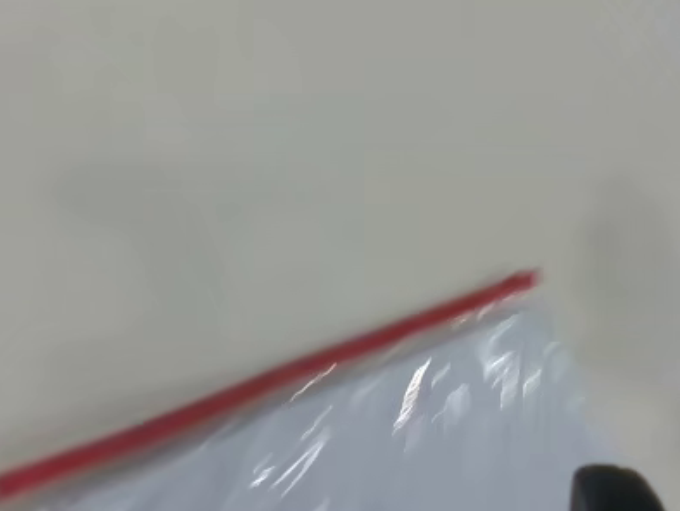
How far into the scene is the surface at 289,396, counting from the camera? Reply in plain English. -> The camera is 49.4 centimeters from the surface at 289,396.
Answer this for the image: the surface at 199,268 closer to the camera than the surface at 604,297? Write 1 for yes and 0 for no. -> 1
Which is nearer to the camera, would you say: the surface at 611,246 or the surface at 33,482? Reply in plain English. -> The surface at 33,482 is nearer the lens.
